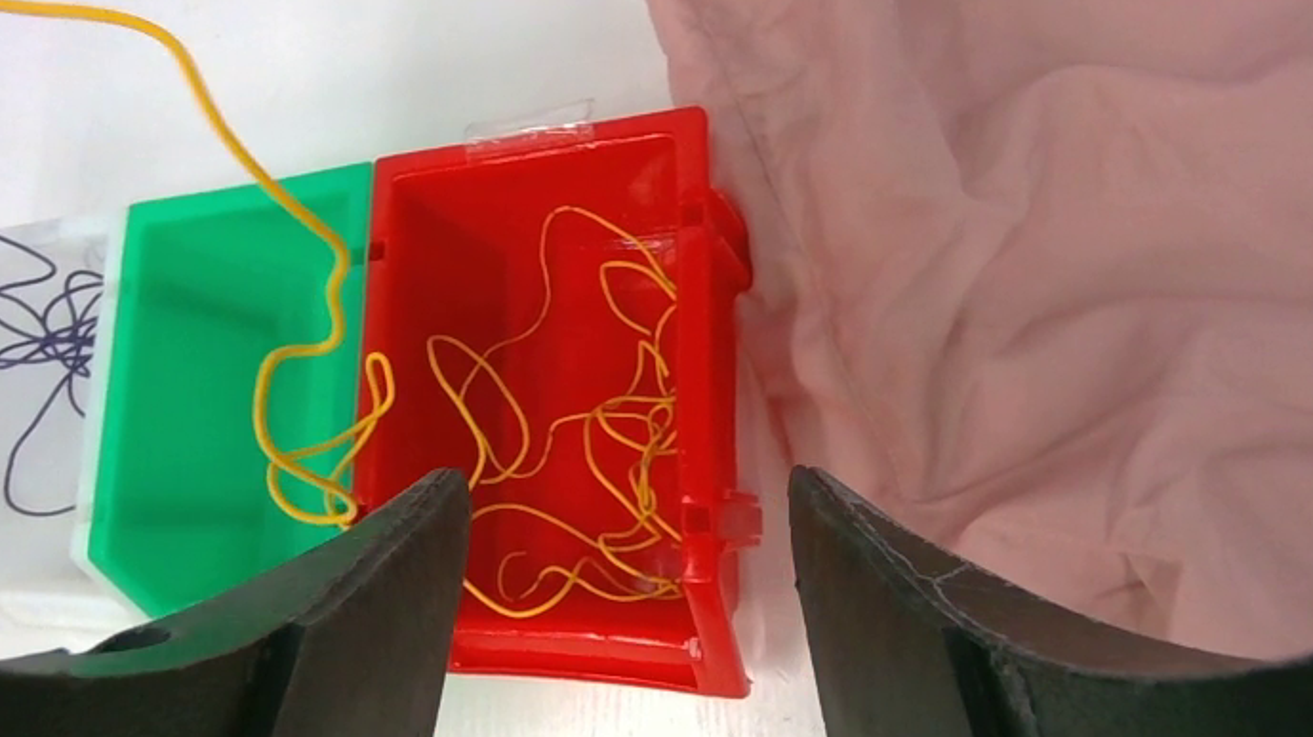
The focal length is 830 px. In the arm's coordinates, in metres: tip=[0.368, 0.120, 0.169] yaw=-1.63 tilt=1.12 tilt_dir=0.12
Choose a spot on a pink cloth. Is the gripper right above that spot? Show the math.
Pink cloth: pixel (1083, 134)
Where the gripper would land: (788, 519)
Error right in the picture ~ 0.103 m
Error up in the picture ~ 0.115 m
Picture right, in the arm's axes = (cos(yaw), sin(yaw)) = (cos(-1.63), sin(-1.63)) = (-0.059, -0.998)
Picture up, in the arm's axes = (-sin(yaw), cos(yaw)) = (0.998, -0.059)
Move = error right * picture right + error up * picture up = 0.103 * (-0.059, -0.998) + 0.115 * (0.998, -0.059) = (0.109, -0.110) m
Target = tip + move = (0.368, 0.120) + (0.109, -0.110) = (0.477, 0.010) m
Length of the move = sqrt(0.109**2 + (-0.110)**2) = 0.155 m
Lined up (within 0.02 m)? 0.155 >= 0.02, so no
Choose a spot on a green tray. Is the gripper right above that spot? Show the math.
Green tray: pixel (223, 263)
Where the gripper would land: (788, 519)
Error right in the picture ~ -0.230 m
Error up in the picture ~ 0.112 m
Picture right, in the arm's axes = (cos(yaw), sin(yaw)) = (cos(-1.63), sin(-1.63)) = (-0.059, -0.998)
Picture up, in the arm's axes = (-sin(yaw), cos(yaw)) = (0.998, -0.059)
Move = error right * picture right + error up * picture up = -0.230 * (-0.059, -0.998) + 0.112 * (0.998, -0.059) = (0.125, 0.223) m
Target = tip + move = (0.368, 0.120) + (0.125, 0.223) = (0.493, 0.343) m
Length of the move = sqrt(0.125**2 + 0.223**2) = 0.256 m
Lined up (within 0.02 m)? 0.256 >= 0.02, so no
